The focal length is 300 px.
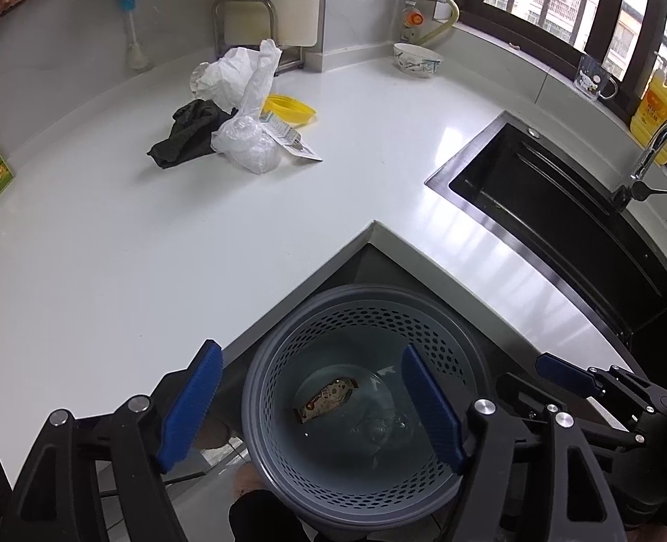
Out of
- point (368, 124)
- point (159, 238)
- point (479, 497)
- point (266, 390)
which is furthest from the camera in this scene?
point (368, 124)

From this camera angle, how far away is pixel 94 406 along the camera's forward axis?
16.9cm

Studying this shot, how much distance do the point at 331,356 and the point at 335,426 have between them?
0.133m

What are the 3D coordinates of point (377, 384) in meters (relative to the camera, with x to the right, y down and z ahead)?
(0.081, 0.204, 0.511)

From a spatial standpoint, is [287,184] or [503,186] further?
[503,186]

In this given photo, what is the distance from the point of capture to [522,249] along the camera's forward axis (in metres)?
0.304

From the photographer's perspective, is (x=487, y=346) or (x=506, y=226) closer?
(x=487, y=346)

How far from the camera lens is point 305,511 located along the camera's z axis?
0.208m

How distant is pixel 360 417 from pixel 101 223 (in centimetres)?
49.6

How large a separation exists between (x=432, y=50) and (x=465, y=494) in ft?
2.833

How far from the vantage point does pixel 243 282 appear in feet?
0.814

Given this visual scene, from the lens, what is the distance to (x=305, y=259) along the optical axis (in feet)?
0.877

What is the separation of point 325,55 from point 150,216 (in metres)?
0.464

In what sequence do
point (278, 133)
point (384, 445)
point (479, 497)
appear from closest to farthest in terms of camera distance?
point (479, 497) → point (278, 133) → point (384, 445)

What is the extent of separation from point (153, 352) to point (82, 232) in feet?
0.630

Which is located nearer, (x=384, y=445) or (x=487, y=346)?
(x=487, y=346)

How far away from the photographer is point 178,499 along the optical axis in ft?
2.226

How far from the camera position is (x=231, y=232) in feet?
0.904

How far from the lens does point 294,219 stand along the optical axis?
291mm

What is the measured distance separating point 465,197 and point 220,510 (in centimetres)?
106.2

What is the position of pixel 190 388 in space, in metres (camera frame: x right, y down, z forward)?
(-0.044, 0.037, 0.082)

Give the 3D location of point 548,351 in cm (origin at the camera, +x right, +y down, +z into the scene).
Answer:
(21.6, 8.0, 23.7)

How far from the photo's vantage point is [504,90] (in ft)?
1.801
